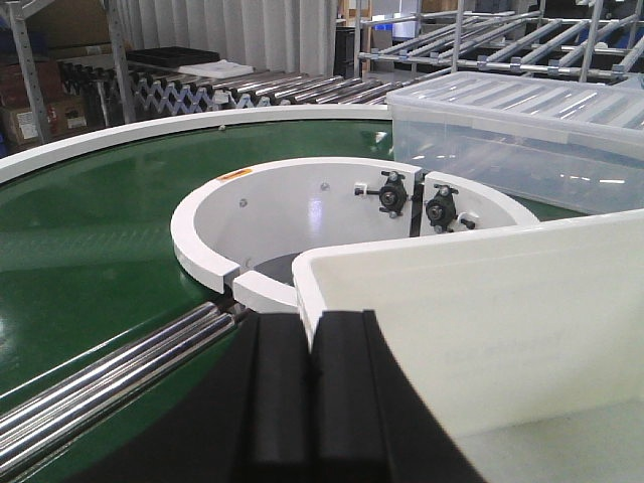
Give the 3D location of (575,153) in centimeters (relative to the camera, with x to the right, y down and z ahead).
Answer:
(49.3, -12.4, 92.3)

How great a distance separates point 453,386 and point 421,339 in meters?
0.072

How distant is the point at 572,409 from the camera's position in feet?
1.675

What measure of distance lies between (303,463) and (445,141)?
109.7cm

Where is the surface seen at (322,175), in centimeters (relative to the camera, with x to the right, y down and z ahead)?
(3.3, -10.5, 116.0)

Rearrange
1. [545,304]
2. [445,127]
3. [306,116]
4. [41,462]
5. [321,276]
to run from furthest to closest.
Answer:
[306,116] > [445,127] > [41,462] > [545,304] > [321,276]

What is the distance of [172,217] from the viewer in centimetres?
89.1

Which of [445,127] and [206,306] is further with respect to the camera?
[445,127]

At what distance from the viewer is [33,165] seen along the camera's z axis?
1240 mm

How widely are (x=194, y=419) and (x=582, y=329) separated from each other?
47.9 cm

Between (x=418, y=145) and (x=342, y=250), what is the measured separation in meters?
0.836

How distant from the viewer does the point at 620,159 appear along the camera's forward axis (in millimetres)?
873

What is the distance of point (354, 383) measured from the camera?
0.092 m

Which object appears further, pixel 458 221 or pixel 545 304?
pixel 458 221

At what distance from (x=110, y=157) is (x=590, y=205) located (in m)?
1.143

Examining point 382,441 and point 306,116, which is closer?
point 382,441

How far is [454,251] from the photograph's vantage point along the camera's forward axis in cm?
40.2

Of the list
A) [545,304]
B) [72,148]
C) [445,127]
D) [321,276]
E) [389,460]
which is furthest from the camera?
[72,148]

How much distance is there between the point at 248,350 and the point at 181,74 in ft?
9.053

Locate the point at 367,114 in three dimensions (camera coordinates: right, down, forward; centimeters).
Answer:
(19.9, -35.5, 165.9)

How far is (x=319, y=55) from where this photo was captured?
8.960 feet

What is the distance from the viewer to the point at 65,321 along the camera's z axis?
2.255 ft

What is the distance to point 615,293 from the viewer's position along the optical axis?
459mm
